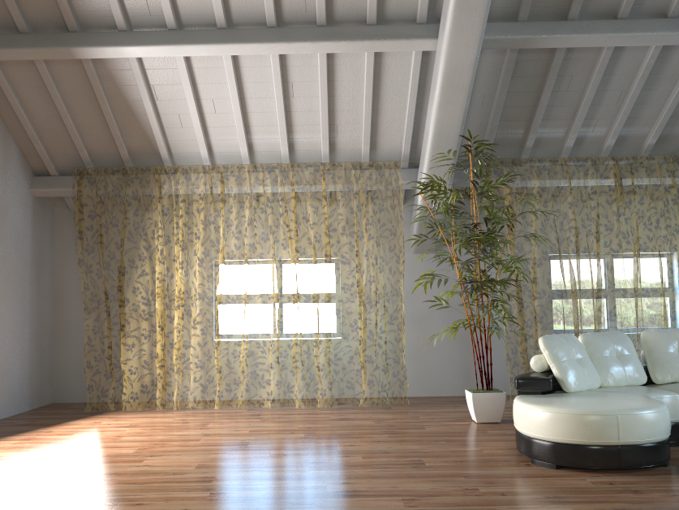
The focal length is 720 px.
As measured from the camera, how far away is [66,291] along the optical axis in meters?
8.37

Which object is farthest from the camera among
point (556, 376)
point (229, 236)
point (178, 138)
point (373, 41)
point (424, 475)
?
point (229, 236)

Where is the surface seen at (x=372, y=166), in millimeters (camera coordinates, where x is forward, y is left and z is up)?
(14378, -663, 1760)

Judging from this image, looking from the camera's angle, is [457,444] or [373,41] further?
[373,41]

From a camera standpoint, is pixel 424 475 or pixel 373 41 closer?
pixel 424 475

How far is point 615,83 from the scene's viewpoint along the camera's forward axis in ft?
22.7

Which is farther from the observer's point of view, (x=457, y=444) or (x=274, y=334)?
(x=274, y=334)

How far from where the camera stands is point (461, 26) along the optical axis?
18.2 ft

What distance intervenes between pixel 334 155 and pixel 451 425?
124 inches

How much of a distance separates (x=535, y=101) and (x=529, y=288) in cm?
641

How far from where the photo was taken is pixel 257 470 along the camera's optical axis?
4.50m

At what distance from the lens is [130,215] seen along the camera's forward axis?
1668 centimetres

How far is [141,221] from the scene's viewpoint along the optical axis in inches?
647

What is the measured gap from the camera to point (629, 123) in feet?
24.4

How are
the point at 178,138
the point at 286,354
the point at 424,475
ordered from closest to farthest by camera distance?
1. the point at 424,475
2. the point at 178,138
3. the point at 286,354

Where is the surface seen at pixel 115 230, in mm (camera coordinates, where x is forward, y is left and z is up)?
(16884, 5289, 585)

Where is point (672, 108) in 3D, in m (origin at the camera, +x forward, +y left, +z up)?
(7.15, -3.28, 1.44)

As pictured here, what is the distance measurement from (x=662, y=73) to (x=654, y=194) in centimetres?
641

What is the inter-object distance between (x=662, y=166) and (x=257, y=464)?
33.7ft

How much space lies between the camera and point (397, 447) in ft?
17.1

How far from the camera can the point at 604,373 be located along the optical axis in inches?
212

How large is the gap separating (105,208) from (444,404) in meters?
12.0

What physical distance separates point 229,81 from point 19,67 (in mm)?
1938
